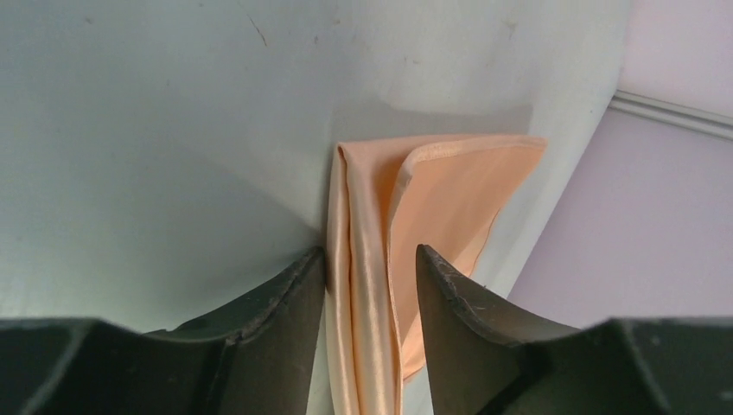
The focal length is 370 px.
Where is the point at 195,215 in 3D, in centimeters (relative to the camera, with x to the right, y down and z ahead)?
(-4.6, 0.2, 9.9)

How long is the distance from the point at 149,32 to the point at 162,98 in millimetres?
13

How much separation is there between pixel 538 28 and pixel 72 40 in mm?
244

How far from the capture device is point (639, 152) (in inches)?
26.61

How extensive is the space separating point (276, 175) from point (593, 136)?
30.34 inches

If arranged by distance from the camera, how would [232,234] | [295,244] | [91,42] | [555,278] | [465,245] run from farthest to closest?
[555,278], [465,245], [295,244], [232,234], [91,42]

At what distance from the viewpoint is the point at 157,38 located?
74 mm

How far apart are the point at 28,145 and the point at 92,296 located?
3.8 cm

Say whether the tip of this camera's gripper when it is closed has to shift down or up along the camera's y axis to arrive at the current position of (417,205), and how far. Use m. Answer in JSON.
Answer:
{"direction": "up", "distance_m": 0.020}

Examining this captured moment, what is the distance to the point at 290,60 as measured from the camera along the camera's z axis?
100 mm

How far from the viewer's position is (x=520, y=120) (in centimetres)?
28.5

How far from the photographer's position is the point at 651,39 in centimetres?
48.0

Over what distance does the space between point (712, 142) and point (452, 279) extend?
2.535ft

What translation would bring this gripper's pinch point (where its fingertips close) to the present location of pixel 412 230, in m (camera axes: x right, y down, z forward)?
(0.025, -0.007, 0.047)

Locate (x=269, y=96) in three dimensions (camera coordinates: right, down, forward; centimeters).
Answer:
(-2.7, -3.1, 10.0)

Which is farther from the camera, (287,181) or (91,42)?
(287,181)

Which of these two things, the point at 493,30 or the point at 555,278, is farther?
the point at 555,278

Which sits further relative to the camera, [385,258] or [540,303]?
[540,303]

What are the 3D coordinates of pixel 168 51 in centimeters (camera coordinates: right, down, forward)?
(-4.2, -3.3, 7.6)

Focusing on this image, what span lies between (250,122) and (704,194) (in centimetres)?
79.3

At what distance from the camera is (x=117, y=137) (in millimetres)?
76

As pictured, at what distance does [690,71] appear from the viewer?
1.674 ft

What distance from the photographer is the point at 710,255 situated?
1.999 ft

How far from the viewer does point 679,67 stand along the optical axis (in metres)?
0.512

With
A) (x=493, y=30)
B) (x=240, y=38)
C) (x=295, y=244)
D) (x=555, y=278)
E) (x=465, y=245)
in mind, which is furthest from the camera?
(x=555, y=278)

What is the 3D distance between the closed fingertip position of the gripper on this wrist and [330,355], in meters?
0.051

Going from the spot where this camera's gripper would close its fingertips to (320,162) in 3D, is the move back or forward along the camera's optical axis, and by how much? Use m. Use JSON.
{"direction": "back", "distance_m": 0.021}
